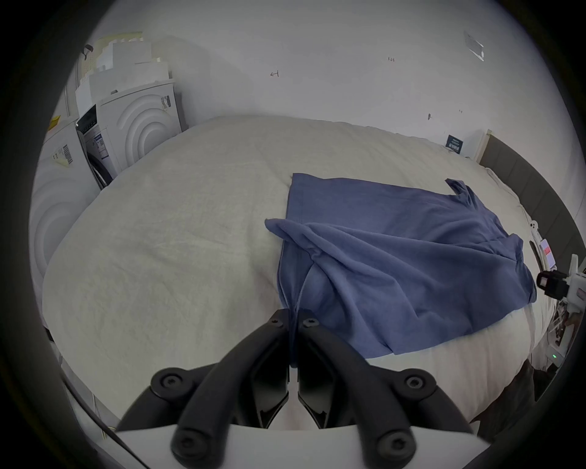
nearest to cam (point [408, 179]|point [269, 332]):
Point [269, 332]
viewer distance to point [296, 226]:
8 inches
farther item, point [142, 227] vs point [319, 250]:
Point [142, 227]
distance point [296, 226] to point [188, 217]:
7 inches
point [188, 217] observed depth:
9 inches
point [262, 212] camera depth:
10 inches
point [319, 250] ↔ point [269, 332] distance:
5 inches
